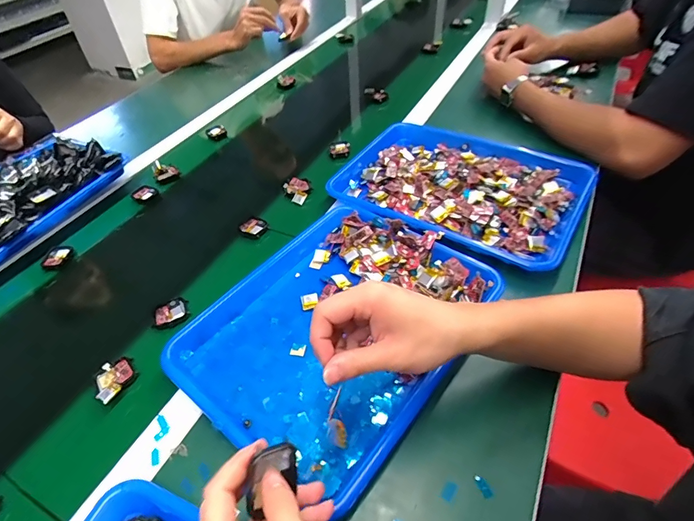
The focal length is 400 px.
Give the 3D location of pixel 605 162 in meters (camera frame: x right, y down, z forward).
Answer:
(0.387, -0.148, 0.645)

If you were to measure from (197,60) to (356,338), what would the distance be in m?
1.063

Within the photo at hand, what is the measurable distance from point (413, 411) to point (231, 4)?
1.234m

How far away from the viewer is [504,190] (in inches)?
22.63

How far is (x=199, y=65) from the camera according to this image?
1.107 metres

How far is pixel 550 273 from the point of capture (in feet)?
1.612

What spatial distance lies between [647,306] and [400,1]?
2.254 meters

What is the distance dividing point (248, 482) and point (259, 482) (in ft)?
0.052

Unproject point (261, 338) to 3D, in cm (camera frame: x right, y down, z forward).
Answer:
(-10.0, 8.9, 44.9)

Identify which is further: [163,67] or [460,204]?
[163,67]

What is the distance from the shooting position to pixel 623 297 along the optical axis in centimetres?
39.2

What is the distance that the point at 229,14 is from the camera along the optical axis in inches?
44.95

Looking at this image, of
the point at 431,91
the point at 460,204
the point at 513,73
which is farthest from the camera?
the point at 431,91

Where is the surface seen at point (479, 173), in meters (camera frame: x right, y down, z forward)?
(0.191, -0.128, 0.609)

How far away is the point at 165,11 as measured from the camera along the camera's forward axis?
1052mm

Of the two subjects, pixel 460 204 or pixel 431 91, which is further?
pixel 431 91

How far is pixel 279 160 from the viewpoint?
4.517 feet

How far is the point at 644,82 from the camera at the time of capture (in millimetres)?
782

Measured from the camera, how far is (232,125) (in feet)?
4.289

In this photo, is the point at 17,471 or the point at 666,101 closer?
the point at 17,471

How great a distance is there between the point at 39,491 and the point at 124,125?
1.176m

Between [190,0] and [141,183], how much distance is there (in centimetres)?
68.1

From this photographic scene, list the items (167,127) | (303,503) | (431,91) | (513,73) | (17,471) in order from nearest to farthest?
(303,503) → (17,471) → (513,73) → (167,127) → (431,91)
